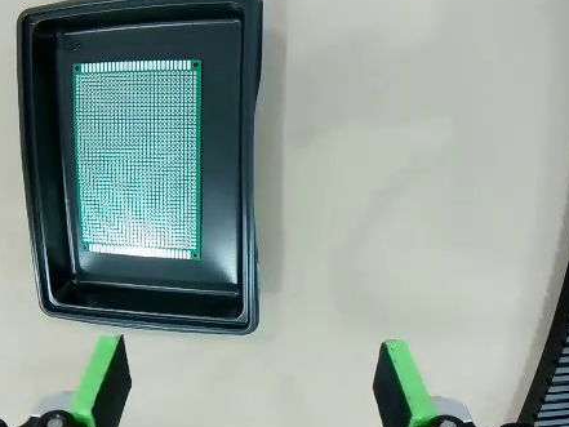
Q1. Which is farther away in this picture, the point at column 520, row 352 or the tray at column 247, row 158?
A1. The point at column 520, row 352.

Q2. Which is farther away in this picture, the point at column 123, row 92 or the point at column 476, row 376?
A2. The point at column 476, row 376.

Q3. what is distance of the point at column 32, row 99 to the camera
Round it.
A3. About 23 cm.

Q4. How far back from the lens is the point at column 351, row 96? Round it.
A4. About 25 cm.

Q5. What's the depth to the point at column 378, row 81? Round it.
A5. About 25 cm.

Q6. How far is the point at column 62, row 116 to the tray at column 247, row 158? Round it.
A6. About 12 cm.

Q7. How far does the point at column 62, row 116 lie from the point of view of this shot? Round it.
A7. About 26 cm.

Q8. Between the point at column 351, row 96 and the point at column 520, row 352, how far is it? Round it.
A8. About 21 cm.

